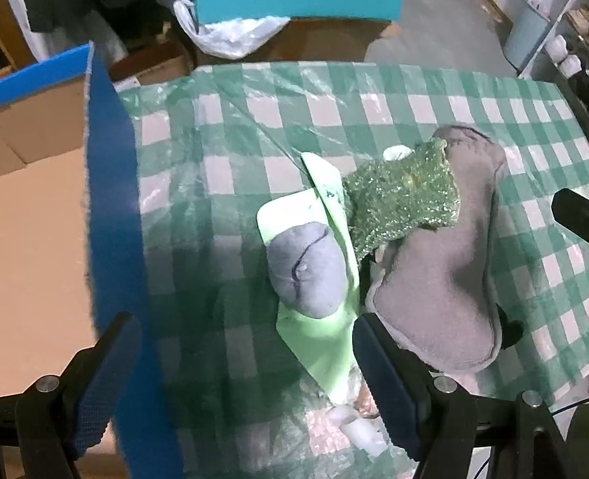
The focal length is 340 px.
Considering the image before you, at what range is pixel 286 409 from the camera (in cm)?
21.1

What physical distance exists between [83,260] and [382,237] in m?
0.23

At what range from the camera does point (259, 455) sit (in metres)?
0.19

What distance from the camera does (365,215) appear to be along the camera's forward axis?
24.8 cm

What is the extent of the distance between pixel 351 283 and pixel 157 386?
154mm

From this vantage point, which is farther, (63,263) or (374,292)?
(63,263)

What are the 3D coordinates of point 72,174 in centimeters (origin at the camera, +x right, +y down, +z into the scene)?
(-20.3, -6.0, 25.4)

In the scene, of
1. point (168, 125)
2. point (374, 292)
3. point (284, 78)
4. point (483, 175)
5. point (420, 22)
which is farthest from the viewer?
point (420, 22)

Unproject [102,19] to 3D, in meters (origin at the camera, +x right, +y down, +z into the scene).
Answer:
(-0.421, -0.509, 0.548)

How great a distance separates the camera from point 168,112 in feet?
0.91

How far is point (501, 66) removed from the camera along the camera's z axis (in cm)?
100.8

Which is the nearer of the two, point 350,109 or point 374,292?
point 374,292

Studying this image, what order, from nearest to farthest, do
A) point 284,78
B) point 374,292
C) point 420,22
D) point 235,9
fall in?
point 374,292 → point 284,78 → point 235,9 → point 420,22

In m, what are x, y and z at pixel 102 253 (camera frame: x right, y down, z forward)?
(-0.093, 0.008, 0.143)

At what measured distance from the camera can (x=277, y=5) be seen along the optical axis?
0.41m

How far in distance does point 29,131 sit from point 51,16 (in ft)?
0.98

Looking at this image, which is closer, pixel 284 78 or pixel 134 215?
pixel 134 215

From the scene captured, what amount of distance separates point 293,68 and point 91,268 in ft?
0.90

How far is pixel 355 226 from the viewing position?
0.25 m

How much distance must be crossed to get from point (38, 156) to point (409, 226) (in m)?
0.33

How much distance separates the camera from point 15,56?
45.3 centimetres

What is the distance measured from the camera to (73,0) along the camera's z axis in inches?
12.93

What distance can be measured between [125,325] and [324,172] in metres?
0.21
